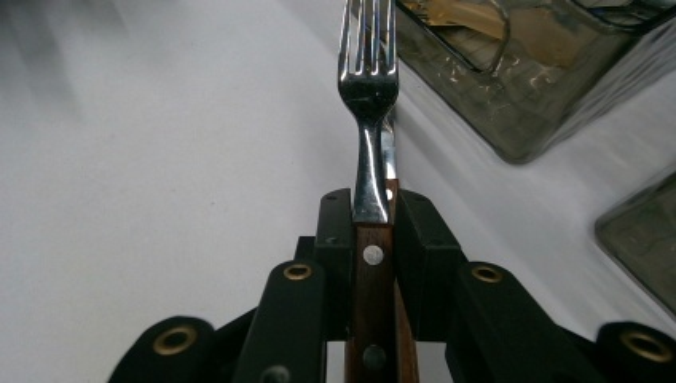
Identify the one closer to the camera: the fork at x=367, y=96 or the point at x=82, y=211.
fork at x=367, y=96
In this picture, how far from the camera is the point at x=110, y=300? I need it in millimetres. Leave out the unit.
146
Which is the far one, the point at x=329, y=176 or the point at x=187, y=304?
point at x=329, y=176
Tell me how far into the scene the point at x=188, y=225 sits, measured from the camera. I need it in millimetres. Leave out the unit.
160
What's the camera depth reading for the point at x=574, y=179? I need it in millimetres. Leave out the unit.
161
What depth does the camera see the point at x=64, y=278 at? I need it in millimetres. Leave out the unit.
152
